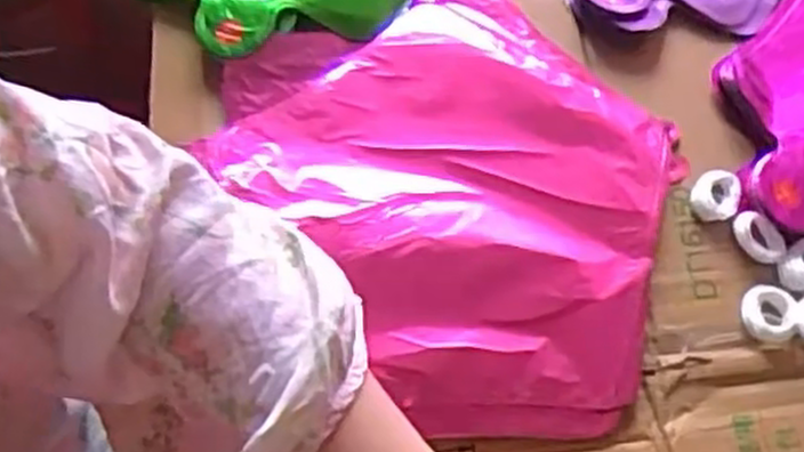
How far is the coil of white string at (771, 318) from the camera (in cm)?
46.8
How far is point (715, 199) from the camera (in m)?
0.492
